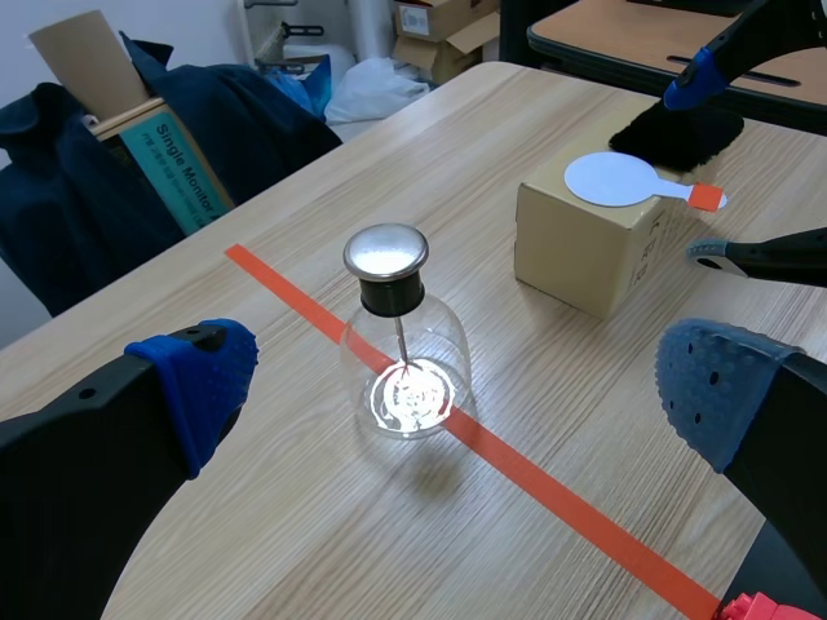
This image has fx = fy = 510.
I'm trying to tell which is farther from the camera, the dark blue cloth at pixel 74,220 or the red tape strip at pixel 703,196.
dark blue cloth

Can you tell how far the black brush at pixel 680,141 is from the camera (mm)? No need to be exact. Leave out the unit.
401

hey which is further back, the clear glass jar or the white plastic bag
white plastic bag

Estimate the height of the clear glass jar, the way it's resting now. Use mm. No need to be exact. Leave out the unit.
154

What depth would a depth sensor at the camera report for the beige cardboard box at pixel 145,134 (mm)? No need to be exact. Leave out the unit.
578

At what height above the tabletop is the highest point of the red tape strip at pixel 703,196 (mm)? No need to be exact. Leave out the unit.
108

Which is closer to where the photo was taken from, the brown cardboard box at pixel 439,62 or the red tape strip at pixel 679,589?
red tape strip

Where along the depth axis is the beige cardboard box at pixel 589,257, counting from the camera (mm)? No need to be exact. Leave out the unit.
395

